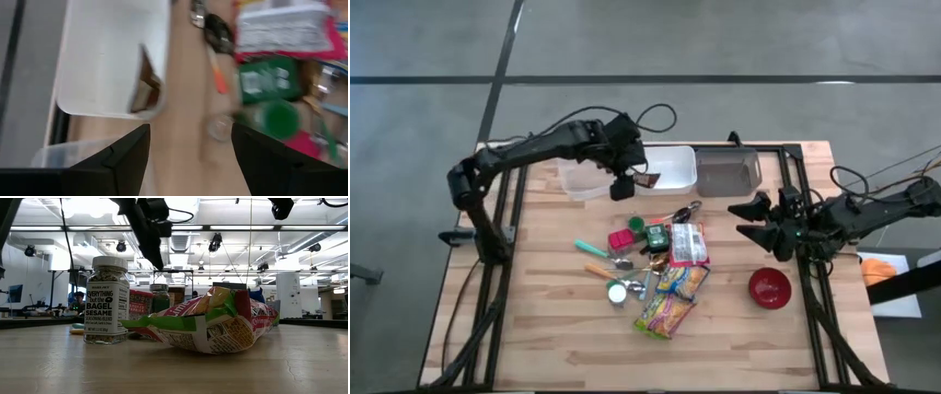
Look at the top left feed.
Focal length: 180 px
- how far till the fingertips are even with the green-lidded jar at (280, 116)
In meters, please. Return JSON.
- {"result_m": 0.068}
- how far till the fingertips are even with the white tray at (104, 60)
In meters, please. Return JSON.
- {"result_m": 0.222}
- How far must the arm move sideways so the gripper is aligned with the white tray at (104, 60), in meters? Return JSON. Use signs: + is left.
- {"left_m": 0.139}
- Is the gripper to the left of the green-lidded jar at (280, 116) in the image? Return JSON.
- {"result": true}
